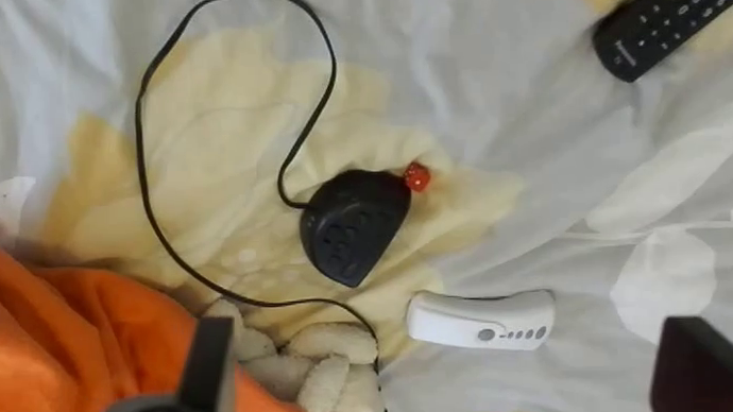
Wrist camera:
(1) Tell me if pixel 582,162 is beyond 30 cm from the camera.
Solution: Yep
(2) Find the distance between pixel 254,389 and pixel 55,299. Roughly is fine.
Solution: 18 cm
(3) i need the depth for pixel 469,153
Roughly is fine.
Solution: 61 cm
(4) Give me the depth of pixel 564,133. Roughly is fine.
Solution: 62 cm
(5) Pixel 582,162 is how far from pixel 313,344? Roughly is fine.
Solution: 27 cm
